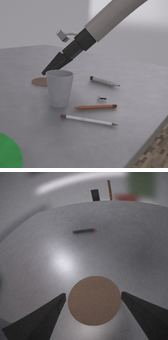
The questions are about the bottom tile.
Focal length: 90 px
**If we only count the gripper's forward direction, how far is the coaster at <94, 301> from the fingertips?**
2.1 cm

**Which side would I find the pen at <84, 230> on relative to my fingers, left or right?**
left

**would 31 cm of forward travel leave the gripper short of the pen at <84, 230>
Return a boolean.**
false

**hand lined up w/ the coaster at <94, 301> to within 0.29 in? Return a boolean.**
false

